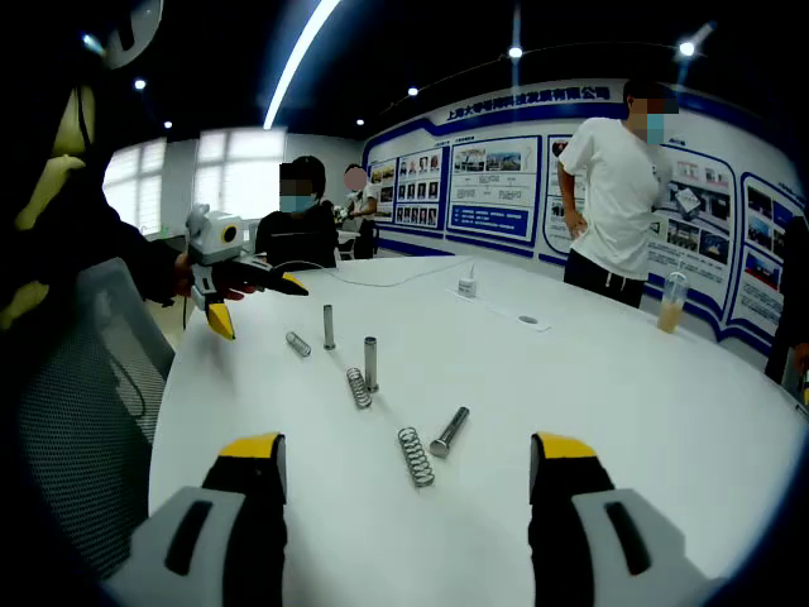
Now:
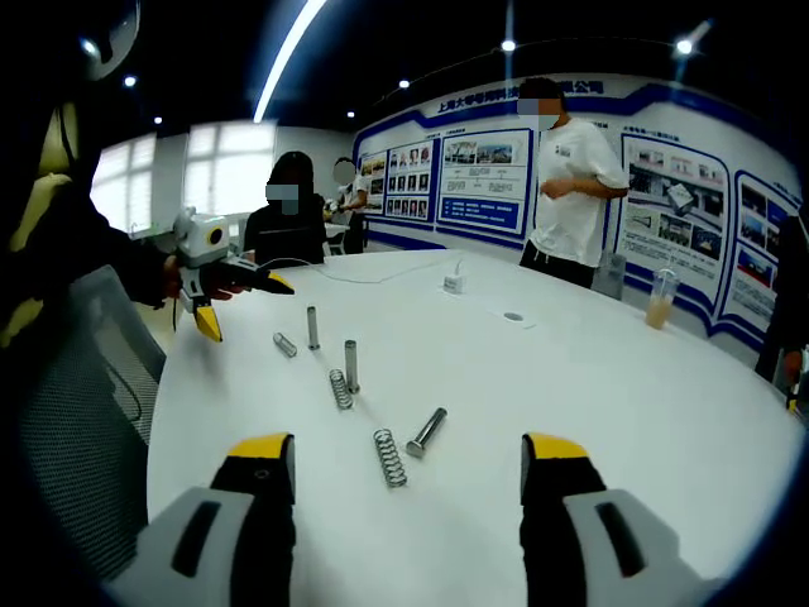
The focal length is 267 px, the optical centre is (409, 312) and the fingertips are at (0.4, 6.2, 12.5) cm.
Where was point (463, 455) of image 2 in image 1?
[486, 454]
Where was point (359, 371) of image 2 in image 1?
[378, 369]
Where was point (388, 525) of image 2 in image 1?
[412, 526]
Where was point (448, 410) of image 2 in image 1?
[470, 409]
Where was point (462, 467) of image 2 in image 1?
[485, 466]
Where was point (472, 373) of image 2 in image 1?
[490, 374]
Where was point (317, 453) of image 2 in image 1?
[334, 452]
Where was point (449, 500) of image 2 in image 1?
[474, 499]
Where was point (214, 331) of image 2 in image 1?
[226, 329]
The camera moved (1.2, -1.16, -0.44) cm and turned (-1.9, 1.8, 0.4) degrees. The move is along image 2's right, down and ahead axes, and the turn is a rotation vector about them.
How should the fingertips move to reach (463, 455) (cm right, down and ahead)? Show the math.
Same point in image 1: (486, 454)
Lens distortion: too large to triangulate
Depth ≈ 19.9 cm
Right of the camera ≈ 4.6 cm
Down from the camera ≈ 12.1 cm
From the fingertips = (right, down, depth) − fingertips = (4.6, 12.1, 19.9) − (0.4, 6.2, 12.5) = (4.2, 5.9, 7.4) cm
Between the fingers? no
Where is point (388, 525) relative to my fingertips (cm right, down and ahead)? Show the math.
Same point in image 1: (412, 526)
Lens distortion: too large to triangulate
Depth ≈ 13.6 cm
Right of the camera ≈ -1.4 cm
Down from the camera ≈ 14.2 cm
From the fingertips = (right, down, depth) − fingertips = (-1.4, 14.2, 13.6) − (0.4, 6.2, 12.5) = (-1.8, 8.0, 1.1) cm
Between the fingers? no
